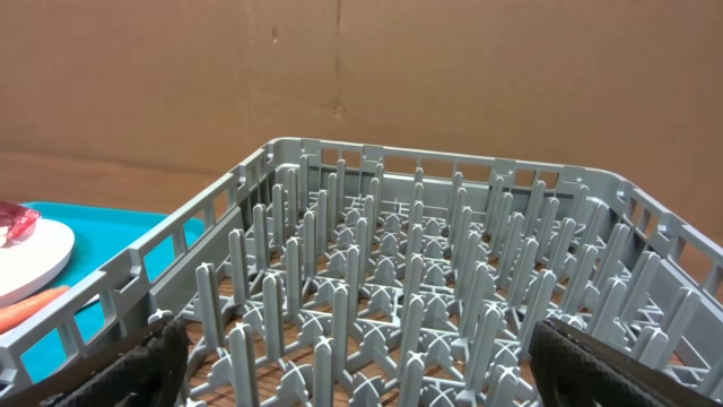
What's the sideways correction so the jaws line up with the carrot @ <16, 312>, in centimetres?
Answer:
Around 29.6 cm to the left.
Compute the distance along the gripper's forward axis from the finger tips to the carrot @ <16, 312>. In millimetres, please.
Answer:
I'd say 171 mm.
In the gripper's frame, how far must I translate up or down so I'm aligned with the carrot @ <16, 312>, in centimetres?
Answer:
Go 14.5 cm down.
